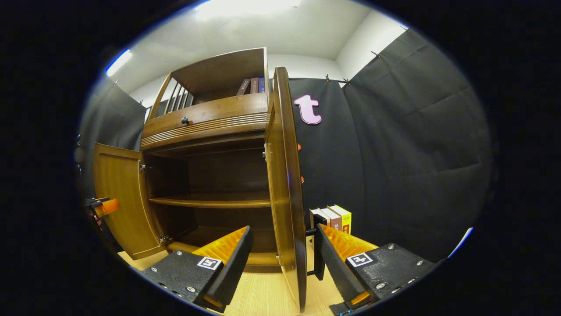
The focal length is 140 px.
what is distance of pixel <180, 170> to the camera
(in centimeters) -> It's 73.9 centimeters away.
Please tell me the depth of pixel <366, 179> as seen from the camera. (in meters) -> 0.909 meters or so.
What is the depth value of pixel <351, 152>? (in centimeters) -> Its depth is about 95.8 centimeters.
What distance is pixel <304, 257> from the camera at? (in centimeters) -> The camera is 10.7 centimeters from pixel <304, 257>.
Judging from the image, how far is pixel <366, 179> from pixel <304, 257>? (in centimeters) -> 100.8 centimeters or so.
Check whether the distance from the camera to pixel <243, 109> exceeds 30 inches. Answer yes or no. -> No
